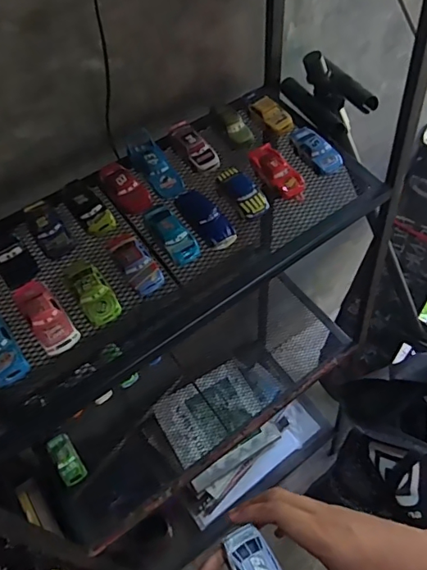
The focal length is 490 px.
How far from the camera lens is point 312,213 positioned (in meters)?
0.564

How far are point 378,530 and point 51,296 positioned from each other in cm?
37.1

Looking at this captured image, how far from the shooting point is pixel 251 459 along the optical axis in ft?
3.821

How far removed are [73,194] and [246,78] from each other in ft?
0.994

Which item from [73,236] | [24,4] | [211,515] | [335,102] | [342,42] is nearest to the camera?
[24,4]

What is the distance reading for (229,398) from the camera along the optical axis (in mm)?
1221

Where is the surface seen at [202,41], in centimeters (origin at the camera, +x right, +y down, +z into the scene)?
(-1.2, -31.0, 63.3)

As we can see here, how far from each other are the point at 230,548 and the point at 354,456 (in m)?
0.651

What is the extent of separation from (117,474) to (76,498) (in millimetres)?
171

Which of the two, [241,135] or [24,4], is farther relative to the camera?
[241,135]

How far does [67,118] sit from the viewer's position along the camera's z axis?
0.596 m

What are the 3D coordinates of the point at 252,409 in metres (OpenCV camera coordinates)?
(0.099, 0.307, 1.197)

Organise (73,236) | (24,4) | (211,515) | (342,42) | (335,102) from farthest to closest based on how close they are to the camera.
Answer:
(211,515) > (342,42) > (335,102) > (73,236) > (24,4)

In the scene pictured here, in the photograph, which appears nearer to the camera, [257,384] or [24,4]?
[24,4]

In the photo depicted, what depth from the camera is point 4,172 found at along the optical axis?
0.583 meters

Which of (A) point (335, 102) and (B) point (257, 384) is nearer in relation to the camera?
(A) point (335, 102)

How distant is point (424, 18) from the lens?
16.81 inches

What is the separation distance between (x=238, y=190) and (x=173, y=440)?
78.3 cm

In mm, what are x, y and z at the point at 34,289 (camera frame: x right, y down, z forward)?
(-178, 5, 510)

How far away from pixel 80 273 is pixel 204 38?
1.127ft

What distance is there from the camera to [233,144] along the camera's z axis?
24.48 inches

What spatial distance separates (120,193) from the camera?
1.890 ft

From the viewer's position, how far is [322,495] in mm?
928
